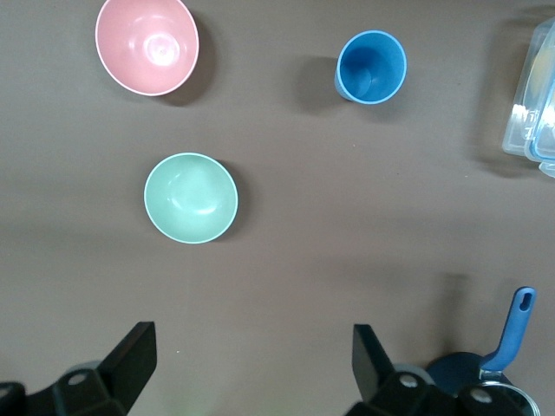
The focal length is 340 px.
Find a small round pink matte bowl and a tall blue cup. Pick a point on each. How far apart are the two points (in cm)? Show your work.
Small round pink matte bowl: pixel (147, 38), depth ≈ 47.5 cm
Tall blue cup: pixel (370, 73), depth ≈ 49.5 cm
Offset across the image ≈ 32.6 cm
Depth offset = 49.5 − 47.5 = 2.0 cm
Straight-line distance = √(offset across the image² + depth offset²) = √(32.6² + 2.0²) = 32.7 cm
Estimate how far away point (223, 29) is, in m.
0.48
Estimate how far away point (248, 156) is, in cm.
52.9
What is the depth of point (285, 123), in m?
0.52
